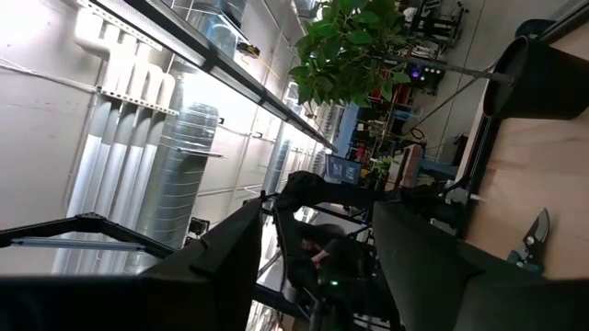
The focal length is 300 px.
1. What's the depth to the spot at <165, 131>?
Estimated at 245.8 cm.
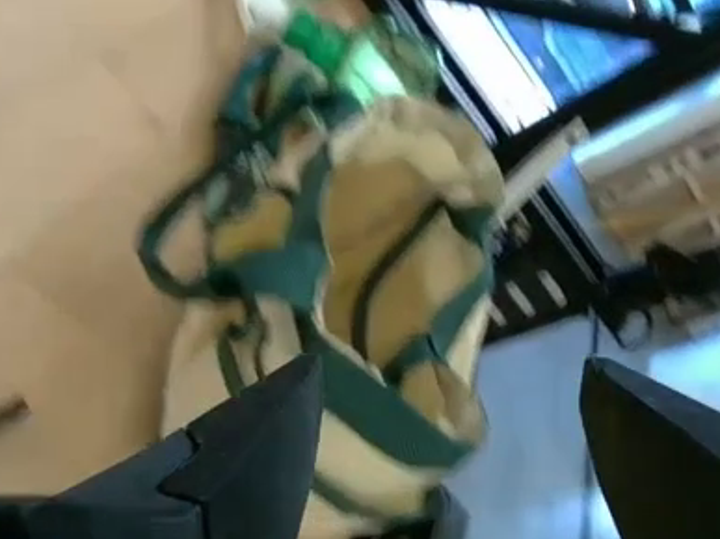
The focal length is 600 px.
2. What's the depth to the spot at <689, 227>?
Estimated at 351.9 cm.
